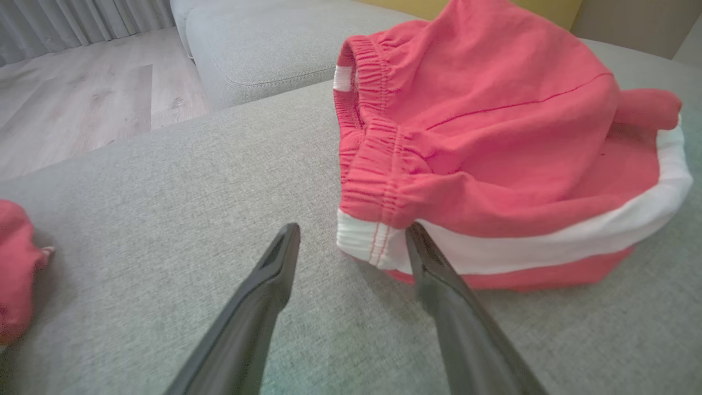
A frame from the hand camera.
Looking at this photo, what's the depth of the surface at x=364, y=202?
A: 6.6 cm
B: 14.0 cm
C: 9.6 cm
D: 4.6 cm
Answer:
C: 9.6 cm
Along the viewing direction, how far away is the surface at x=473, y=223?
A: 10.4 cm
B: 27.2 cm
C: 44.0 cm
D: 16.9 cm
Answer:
A: 10.4 cm
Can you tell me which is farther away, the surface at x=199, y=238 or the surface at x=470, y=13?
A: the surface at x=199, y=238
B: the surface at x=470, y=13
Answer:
B: the surface at x=470, y=13
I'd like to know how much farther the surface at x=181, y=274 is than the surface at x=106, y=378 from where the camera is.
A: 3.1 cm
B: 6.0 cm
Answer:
A: 3.1 cm
